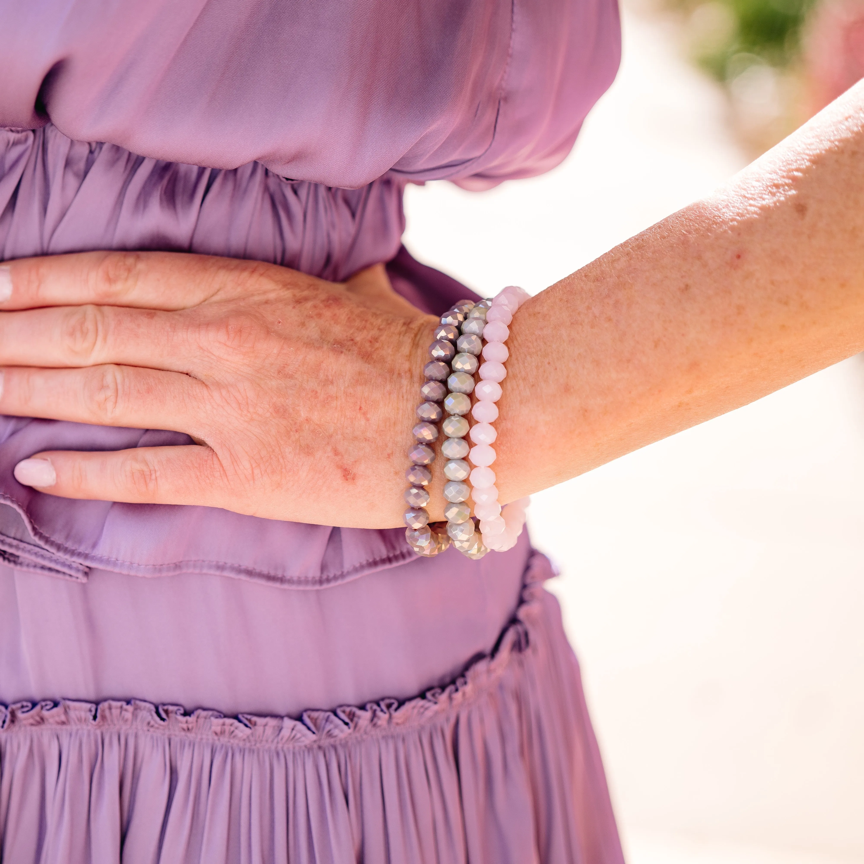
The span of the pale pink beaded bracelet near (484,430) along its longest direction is sixty-six millimetres.
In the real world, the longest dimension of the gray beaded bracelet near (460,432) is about sixty-five millimetres.
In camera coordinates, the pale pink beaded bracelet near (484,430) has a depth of three hundred eighteen millimetres.
